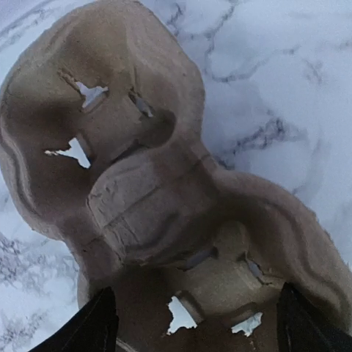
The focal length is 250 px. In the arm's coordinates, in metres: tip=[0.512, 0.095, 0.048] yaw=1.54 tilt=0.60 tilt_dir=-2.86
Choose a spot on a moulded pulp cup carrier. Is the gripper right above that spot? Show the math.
Moulded pulp cup carrier: pixel (163, 191)
Spot straight below the gripper: (206, 284)
Error right in the image ≈ -0.010 m
Error up in the image ≈ 0.046 m
Image right, in the arm's axes = (cos(yaw), sin(yaw)) = (cos(1.54), sin(1.54)) = (0.031, 1.000)
Image up, in the arm's axes = (-sin(yaw), cos(yaw)) = (-1.000, 0.031)
Move = error right × image right + error up × image up = -0.010 × (0.031, 1.000) + 0.046 × (-1.000, 0.031) = (-0.046, -0.009) m
Target = tip + move = (0.512, 0.095) + (-0.046, -0.009) = (0.466, 0.086) m
Length of the move = √((-0.046)² + (-0.009)²) = 0.047 m
Lined up (within 0.02 m)? 0.047 ≥ 0.02, so no
